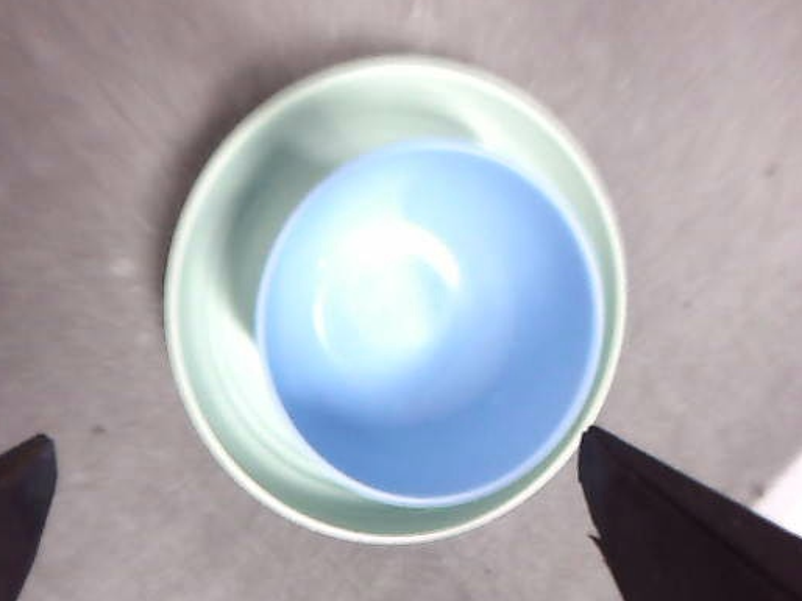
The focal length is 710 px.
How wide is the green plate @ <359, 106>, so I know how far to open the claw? 8.0in
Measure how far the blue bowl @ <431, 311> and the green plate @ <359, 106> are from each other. 3.8in
